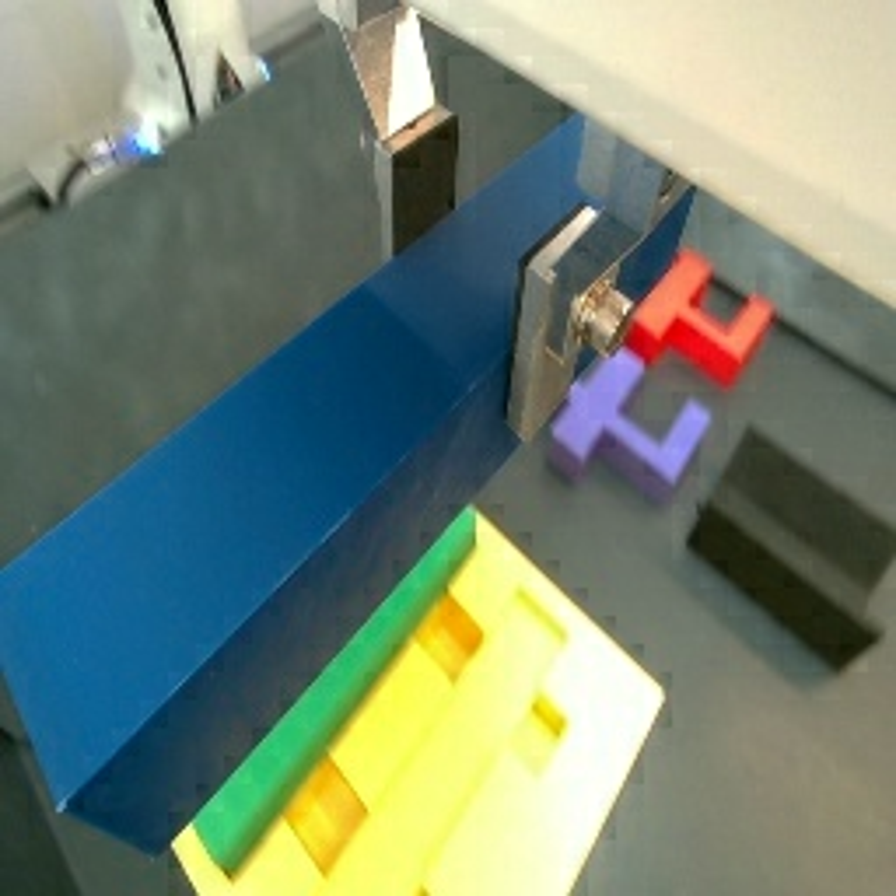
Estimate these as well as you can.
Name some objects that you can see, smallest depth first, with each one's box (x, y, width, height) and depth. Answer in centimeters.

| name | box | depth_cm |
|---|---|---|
| green bar | [192, 508, 284, 367] | 27.6 |
| yellow plastic tray | [175, 518, 487, 378] | 31.8 |
| black plastic block | [690, 430, 206, 238] | 42.0 |
| purple plastic piece | [550, 350, 160, 150] | 44.8 |
| red plastic piece | [626, 248, 148, 137] | 50.8 |

